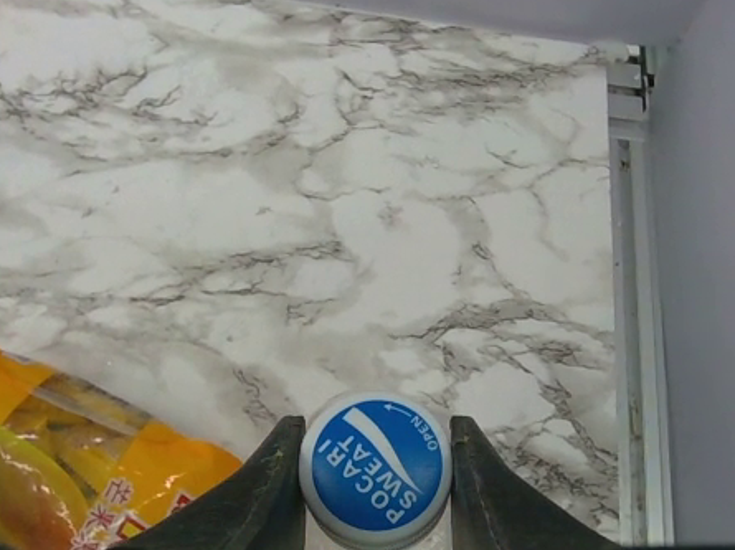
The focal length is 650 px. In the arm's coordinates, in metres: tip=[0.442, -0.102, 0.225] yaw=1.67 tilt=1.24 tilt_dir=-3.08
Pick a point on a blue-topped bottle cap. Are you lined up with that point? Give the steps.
Blue-topped bottle cap: at (377, 464)
Going straight down, the gripper lands at: (382, 434)
Offset right in the image ≈ -0.002 m
Offset up in the image ≈ -0.012 m
Image right, in the arm's axes = (cos(yaw), sin(yaw)) = (cos(1.67), sin(1.67)) = (-0.099, 0.995)
Image up, in the arm's axes = (-sin(yaw), cos(yaw)) = (-0.995, -0.099)
Move = offset right × image right + offset up × image up = -0.002 × (-0.099, 0.995) + (-0.012) × (-0.995, -0.099) = (0.012, -0.001) m
Target = tip + move = (0.442, -0.102) + (0.012, -0.001) = (0.454, -0.103) m
Distance to move = √(0.012² + (-0.001)²) = 0.012 m
Lined up (within 0.02 m)? 0.012 < 0.02, so yes
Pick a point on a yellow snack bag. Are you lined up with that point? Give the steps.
Yellow snack bag: at (2, 448)
Going straight down, the gripper lands at: (382, 434)
Offset right in the image ≈ -0.149 m
Offset up in the image ≈ 0.024 m, after correcting for the viewing angle (in raw pixels, the point is below the landing spot)
Image right, in the arm's axes = (cos(yaw), sin(yaw)) = (cos(1.67), sin(1.67)) = (-0.099, 0.995)
Image up, in the arm's axes = (-sin(yaw), cos(yaw)) = (-0.995, -0.099)
Move = offset right × image right + offset up × image up = -0.149 × (-0.099, 0.995) + 0.024 × (-0.995, -0.099) = (-0.009, -0.151) m
Target = tip + move = (0.442, -0.102) + (-0.009, -0.151) = (0.433, -0.253) m
Distance to move = √((-0.009)² + (-0.151)²) = 0.151 m
Lined up (within 0.02 m)? 0.151 ≥ 0.02, so no
